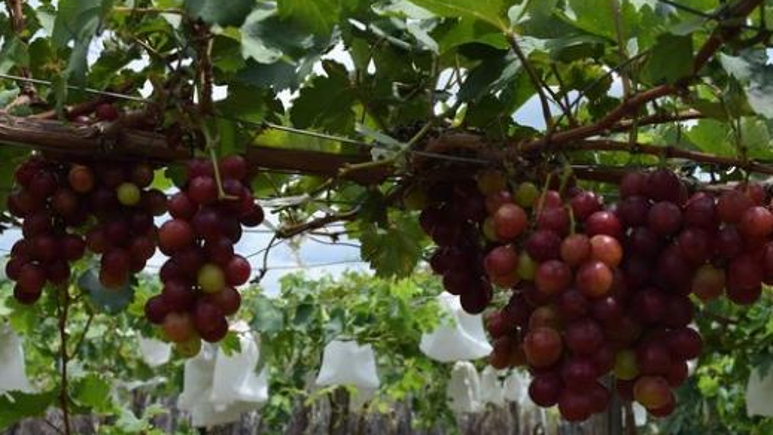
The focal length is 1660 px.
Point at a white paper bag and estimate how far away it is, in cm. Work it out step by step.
Pixel: (222, 385)
Edges: (183, 411), (258, 355)
Size in pixels = √((258 - 183)² + (411 - 355)²) = 94 px
Actual size ≈ 26.7 cm
Depth = focal length × actual size / size in pixels = 1660 × 26.7 / 94 = 471.5 cm
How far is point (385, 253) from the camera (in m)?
2.766
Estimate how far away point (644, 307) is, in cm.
208.6
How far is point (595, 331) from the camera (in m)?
2.051
